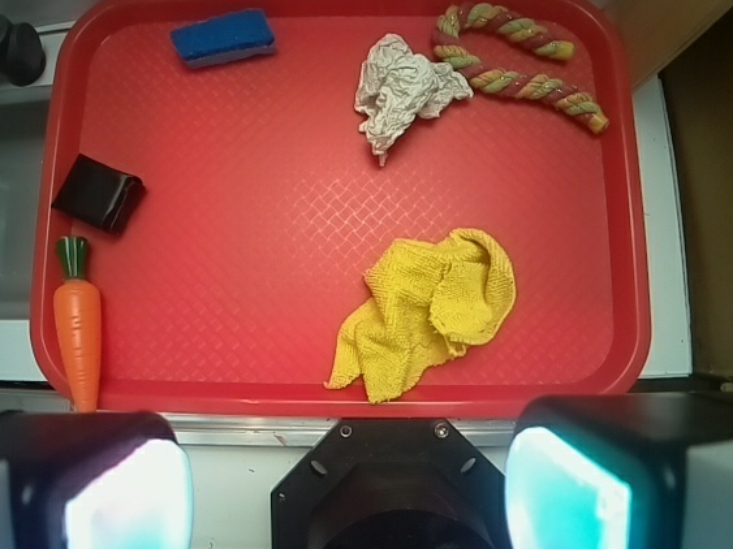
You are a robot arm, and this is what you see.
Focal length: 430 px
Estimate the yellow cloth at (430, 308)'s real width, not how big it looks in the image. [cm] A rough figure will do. 8
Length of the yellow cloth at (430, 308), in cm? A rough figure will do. 12
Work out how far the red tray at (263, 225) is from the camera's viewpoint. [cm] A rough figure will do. 29
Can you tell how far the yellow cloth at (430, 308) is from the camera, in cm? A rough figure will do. 26
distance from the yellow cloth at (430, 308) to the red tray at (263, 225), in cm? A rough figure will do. 12
